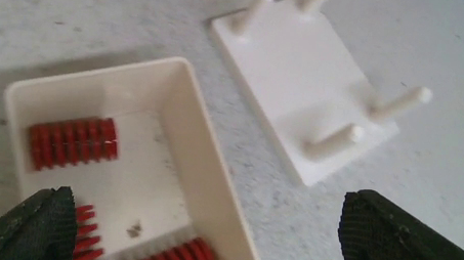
Q1. How far must the end effector move forward until its tips are level with the cream tray at pixel x=214, y=172, in meters? Format: JSON
A1. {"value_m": 0.119}

Q2. Approach-axis distance from fingertips to the plate at pixel x=306, y=80, please. In meters, please. Format: JSON
A2. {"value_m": 0.245}

Q3. how far left or right do the fingers have to go to be in line with the plate at pixel x=306, y=80
In meters, please. Format: JSON Positive means left.
A3. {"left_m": -0.081}

